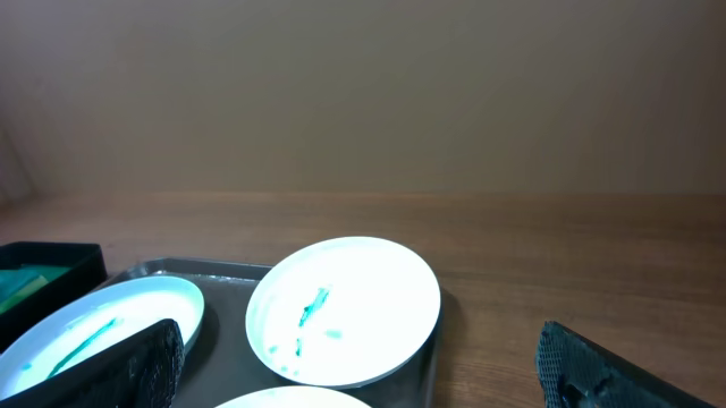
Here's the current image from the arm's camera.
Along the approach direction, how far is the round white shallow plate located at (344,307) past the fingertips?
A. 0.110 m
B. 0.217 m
B
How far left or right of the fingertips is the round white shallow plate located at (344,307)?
0.017 m to the left
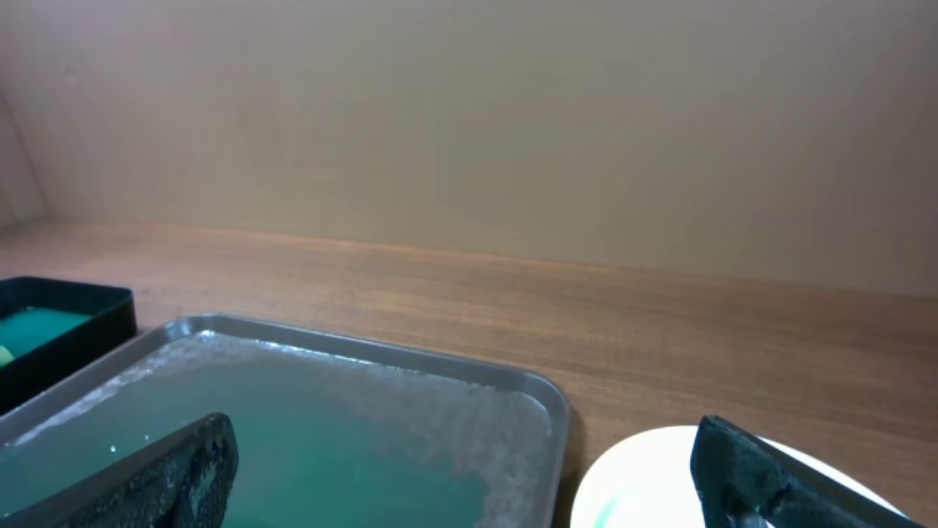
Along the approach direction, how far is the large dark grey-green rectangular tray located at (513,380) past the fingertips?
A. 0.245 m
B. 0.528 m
A
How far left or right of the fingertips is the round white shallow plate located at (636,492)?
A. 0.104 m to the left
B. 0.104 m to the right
B
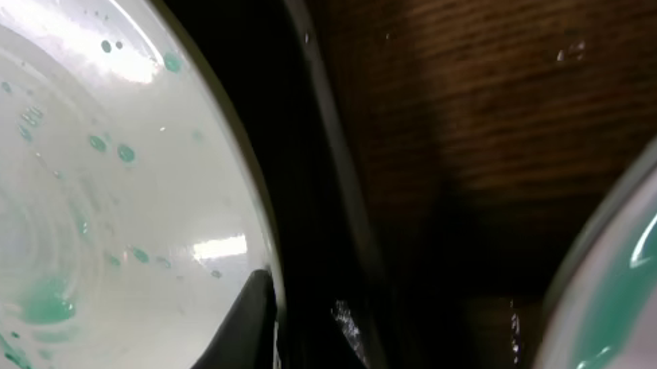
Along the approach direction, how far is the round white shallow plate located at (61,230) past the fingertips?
0.023 m
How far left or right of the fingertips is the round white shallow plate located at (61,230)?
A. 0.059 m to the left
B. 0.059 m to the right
A
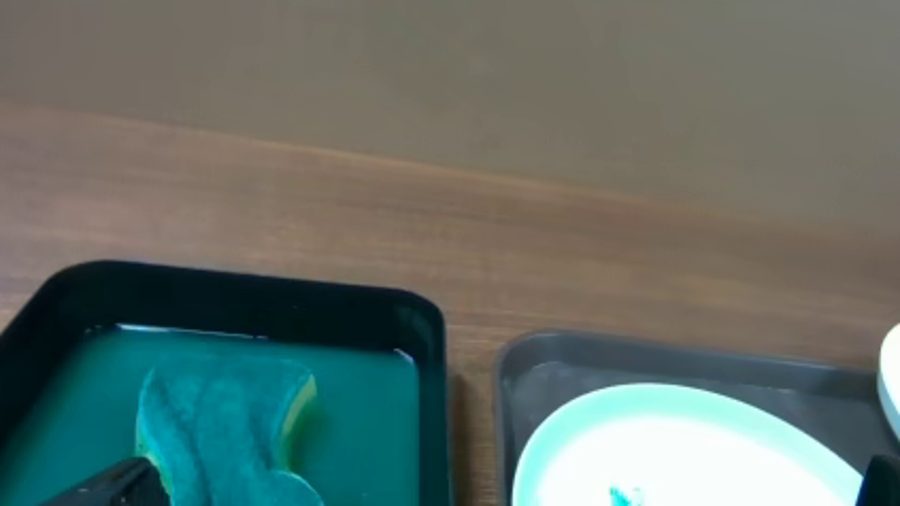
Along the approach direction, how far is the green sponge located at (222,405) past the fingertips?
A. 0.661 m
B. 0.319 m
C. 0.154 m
C
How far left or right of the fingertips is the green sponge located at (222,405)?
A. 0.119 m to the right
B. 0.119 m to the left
B
